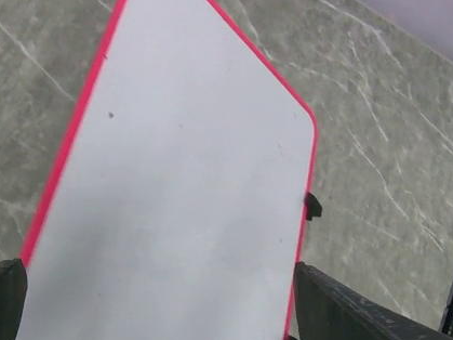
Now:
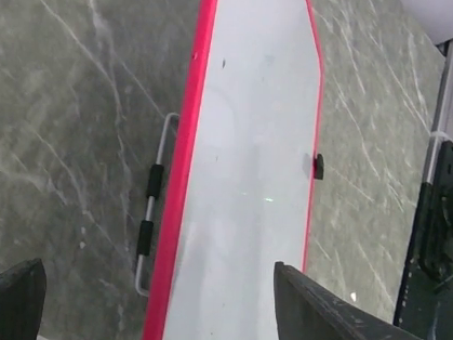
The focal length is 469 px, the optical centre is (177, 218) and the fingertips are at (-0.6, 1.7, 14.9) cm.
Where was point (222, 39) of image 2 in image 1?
[107, 103]
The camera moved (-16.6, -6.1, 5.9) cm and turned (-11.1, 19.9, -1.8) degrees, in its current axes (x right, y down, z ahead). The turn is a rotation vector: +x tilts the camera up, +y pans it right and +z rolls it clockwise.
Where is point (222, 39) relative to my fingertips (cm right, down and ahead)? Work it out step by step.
In image 1: (107, 103)
Lens distortion: small
Without the rotation = (107, 103) rotated by (11.1, -19.9, 1.8) degrees = (-84, -28)
Parallax in x = -84 - 222 = -306 px
Pixels from centre = -84 - 177 = -261 px
Depth = (focal length * move right - pixels from centre * move ahead) / parallax = (469 * (-16.6) - (-261) * 5.9) / (-306) = (-7785.4 - (-1539.9)) / (-306) = -6245.5 / (-306) = 20.4 cm
Right of the camera = (x - centre x) * depth / focal length = (222 - 177) * 20.4 / 469 = 2.0 cm
Down from the camera = (y - centre y) * depth / focal length = (39 - 218) * 20.4 / 469 = -7.8 cm
From the fingertips = (right, down, depth) - fingertips = (2.0, -7.8, 20.4) - (-0.6, 1.7, 14.9) = (2.6, -9.5, 5.5) cm
Is that point where the fingertips would close? no
